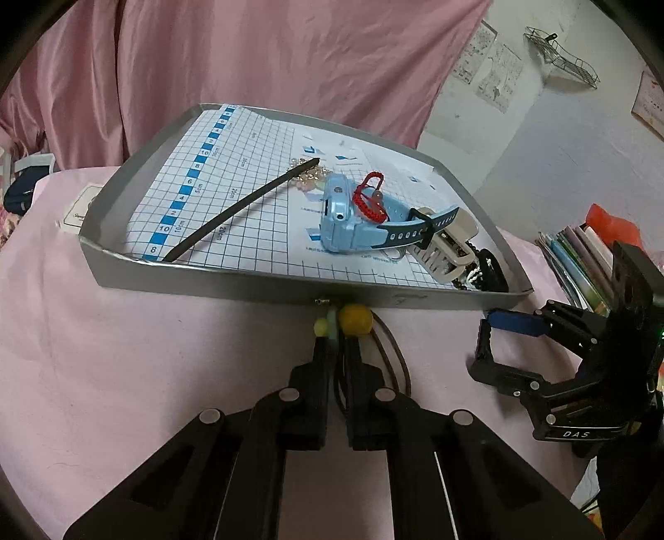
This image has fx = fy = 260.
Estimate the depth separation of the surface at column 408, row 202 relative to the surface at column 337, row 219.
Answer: About 115mm.
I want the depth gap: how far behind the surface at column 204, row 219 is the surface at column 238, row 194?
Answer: 27mm farther.
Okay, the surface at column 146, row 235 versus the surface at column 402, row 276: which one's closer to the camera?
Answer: Going with the surface at column 146, row 235.
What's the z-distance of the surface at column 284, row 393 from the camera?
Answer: 78mm, roughly.
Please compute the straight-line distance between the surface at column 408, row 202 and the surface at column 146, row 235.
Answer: approx 242mm
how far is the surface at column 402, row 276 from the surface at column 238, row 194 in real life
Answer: I'd say 140mm.
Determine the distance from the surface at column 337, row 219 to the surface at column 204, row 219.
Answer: ~90mm
